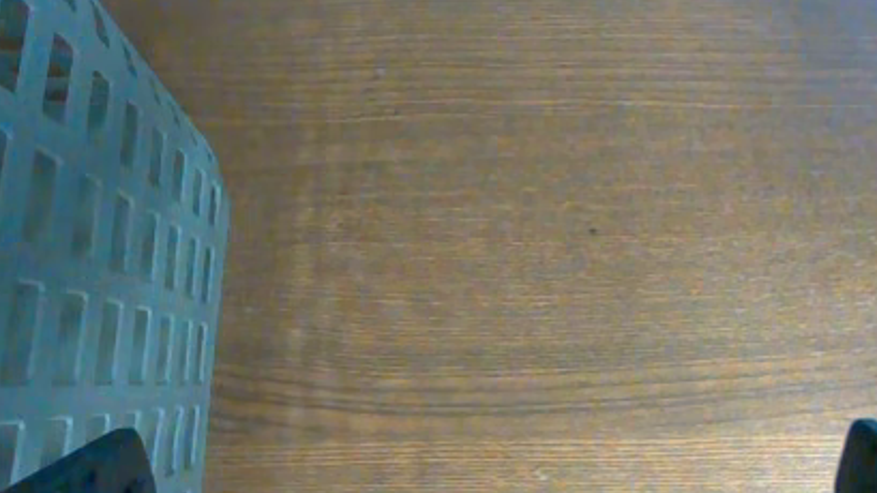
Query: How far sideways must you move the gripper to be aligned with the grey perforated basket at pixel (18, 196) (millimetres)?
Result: For the fingers to line up with the grey perforated basket, the hand should shift 127 mm left.
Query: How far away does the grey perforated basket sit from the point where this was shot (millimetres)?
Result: From where the picture was taken, the grey perforated basket is about 182 mm away.
